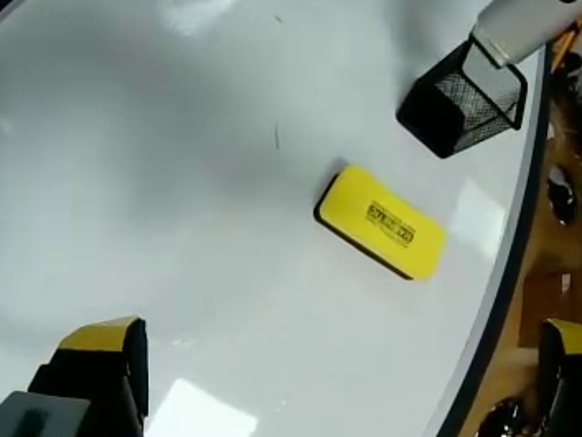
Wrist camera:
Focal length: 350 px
* **sensor-to-eraser distance:** 27.0cm
* **the eraser measured width:** 5.5cm
